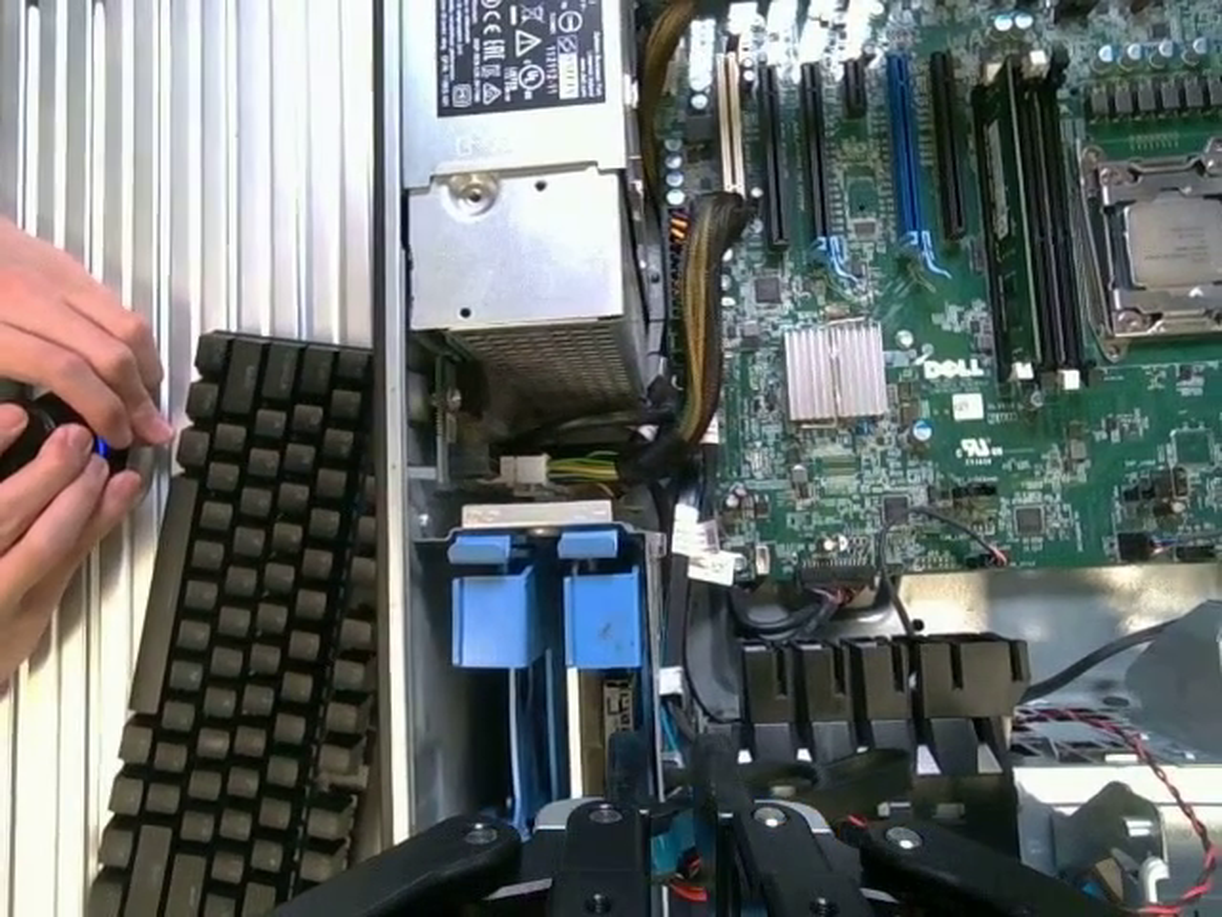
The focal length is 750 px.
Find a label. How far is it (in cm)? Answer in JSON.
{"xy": [510, 56], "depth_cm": 22.4}
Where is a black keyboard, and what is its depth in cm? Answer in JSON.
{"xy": [239, 784], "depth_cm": 35.1}
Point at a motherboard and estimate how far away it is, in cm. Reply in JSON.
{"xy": [974, 277], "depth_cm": 35.4}
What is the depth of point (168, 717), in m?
0.358
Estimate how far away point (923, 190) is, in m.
0.358
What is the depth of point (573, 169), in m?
0.221
